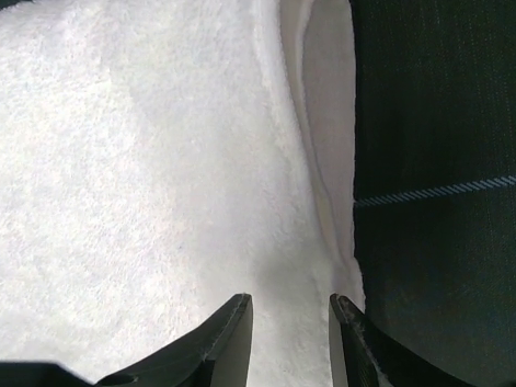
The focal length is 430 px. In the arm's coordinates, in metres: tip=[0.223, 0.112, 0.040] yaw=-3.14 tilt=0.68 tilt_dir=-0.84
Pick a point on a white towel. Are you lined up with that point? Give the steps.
White towel: at (149, 146)
Going straight down, the gripper lands at: (301, 296)
Offset right in the picture ≈ -0.062 m
Offset up in the picture ≈ 0.050 m
Picture right, in the arm's axes = (cos(yaw), sin(yaw)) = (cos(-3.14), sin(-3.14)) = (-1.000, -0.002)
Picture up, in the arm's axes = (-sin(yaw), cos(yaw)) = (0.002, -1.000)
Move = offset right × picture right + offset up × picture up = -0.062 × (-1.000, -0.002) + 0.050 × (0.002, -1.000) = (0.062, -0.050) m
New position = tip + move = (0.223, 0.112) + (0.062, -0.050) = (0.285, 0.062) m
Length of the move = √(0.062² + (-0.050)²) = 0.080 m
Lined up (within 0.02 m)? 0.080 ≥ 0.02, so no
